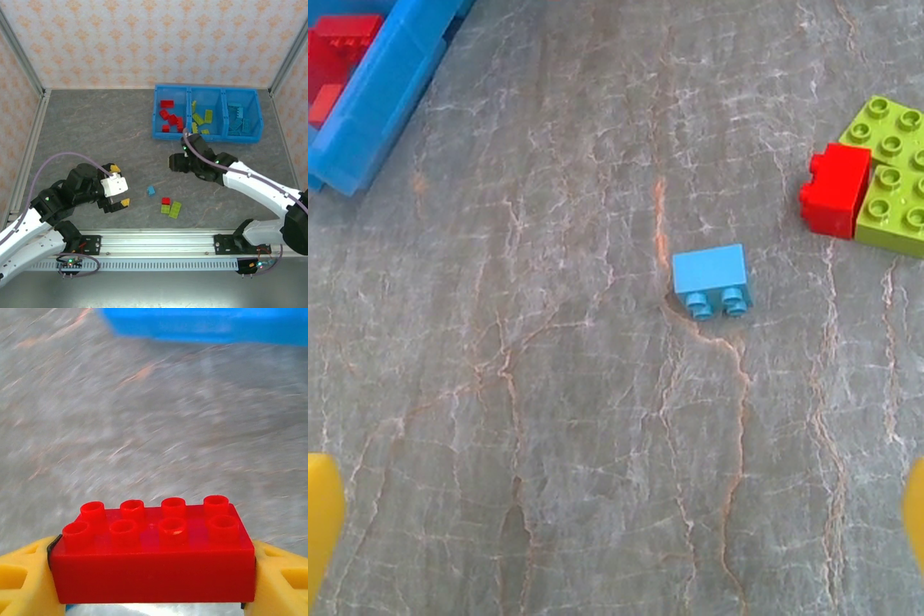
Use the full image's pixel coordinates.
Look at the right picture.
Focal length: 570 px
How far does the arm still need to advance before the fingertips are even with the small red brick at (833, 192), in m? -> Approx. 0.172 meters.
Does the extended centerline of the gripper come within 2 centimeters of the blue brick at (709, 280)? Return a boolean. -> False
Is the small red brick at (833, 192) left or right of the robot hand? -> Looks like right.
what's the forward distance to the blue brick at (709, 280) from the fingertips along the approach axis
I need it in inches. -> I'd say 6.1 inches.
